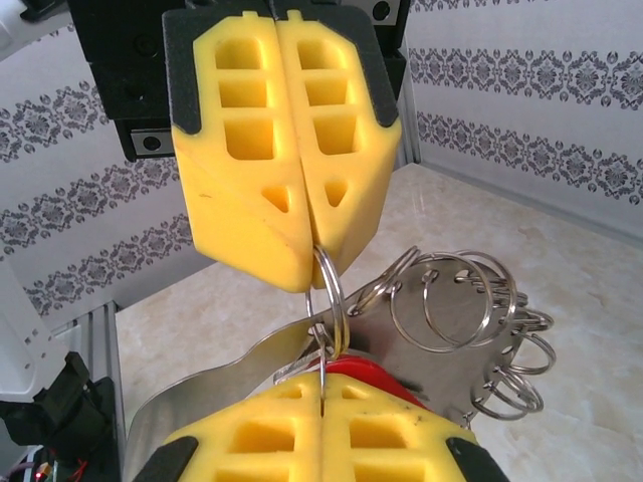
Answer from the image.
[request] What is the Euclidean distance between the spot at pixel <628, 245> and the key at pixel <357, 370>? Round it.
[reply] 0.61 m
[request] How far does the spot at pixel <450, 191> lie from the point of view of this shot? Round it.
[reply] 0.78 m
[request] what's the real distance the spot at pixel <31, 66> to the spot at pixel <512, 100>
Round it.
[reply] 0.75 m
